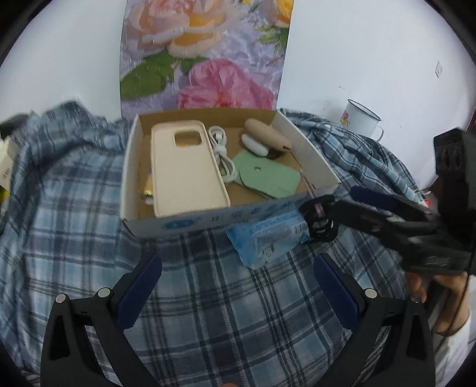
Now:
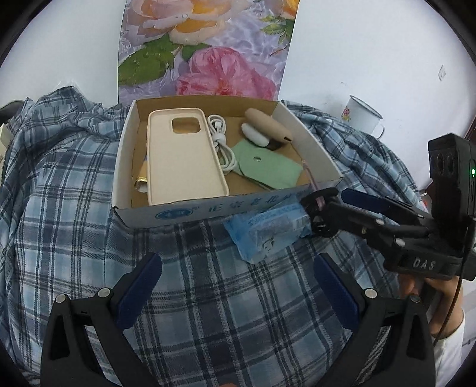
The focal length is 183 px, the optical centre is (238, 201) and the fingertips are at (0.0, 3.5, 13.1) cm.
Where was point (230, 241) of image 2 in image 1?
[232, 249]
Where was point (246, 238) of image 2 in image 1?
[247, 245]
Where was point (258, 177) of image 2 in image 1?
[258, 186]
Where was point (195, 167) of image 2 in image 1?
[198, 179]
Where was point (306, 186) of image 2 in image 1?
[304, 194]
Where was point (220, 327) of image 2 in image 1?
[224, 330]
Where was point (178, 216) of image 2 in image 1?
[183, 226]
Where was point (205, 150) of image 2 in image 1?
[207, 162]
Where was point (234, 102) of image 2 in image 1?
[234, 113]
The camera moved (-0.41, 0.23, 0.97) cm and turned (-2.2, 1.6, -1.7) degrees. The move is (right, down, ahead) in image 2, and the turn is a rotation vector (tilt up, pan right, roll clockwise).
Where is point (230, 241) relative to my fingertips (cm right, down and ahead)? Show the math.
Same point in image 1: (232, 249)
Lens distortion: small
Corrected for the turn = (232, 249) rotated by (2.2, -1.6, 1.7) degrees = (226, 241)
Shift in x = 226 - 230 = -4 px, too small to triangulate
Depth ~ 16.0 cm
Right of the camera = (x - centre x) * depth / focal length = (230 - 238) * 16.0 / 183 = -0.7 cm
Down from the camera = (y - centre y) * depth / focal length = (241 - 201) * 16.0 / 183 = 3.5 cm
From the fingertips = (right, down, depth) - fingertips = (-0.7, 3.5, 16.0) - (0.0, 3.5, 13.1) = (-0.7, 0.0, 2.9) cm
If I closed now, would that point be between the fingertips? no
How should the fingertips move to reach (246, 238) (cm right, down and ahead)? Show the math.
Same point in image 1: (247, 245)
Lens distortion: small
Corrected for the turn = (247, 245) rotated by (2.2, -1.6, 1.7) degrees = (241, 238)
Shift in x = 241 - 246 = -5 px, too small to triangulate
Depth ~ 13.7 cm
Right of the camera = (x - centre x) * depth / focal length = (246 - 238) * 13.7 / 183 = 0.6 cm
Down from the camera = (y - centre y) * depth / focal length = (238 - 201) * 13.7 / 183 = 2.8 cm
From the fingertips = (right, down, depth) - fingertips = (0.6, 2.8, 13.7) - (0.0, 3.5, 13.1) = (0.6, -0.7, 0.6) cm
If I closed now, would that point be between the fingertips? maybe
